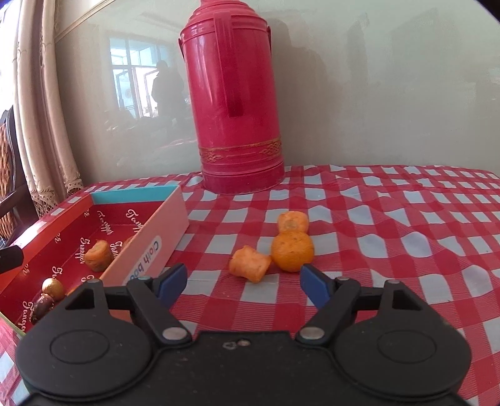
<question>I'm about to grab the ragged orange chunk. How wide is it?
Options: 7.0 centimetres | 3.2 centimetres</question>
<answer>3.2 centimetres</answer>
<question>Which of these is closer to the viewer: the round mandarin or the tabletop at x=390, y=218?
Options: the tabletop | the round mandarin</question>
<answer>the round mandarin</answer>
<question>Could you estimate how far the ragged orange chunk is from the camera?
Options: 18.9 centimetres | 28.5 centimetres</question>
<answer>18.9 centimetres</answer>
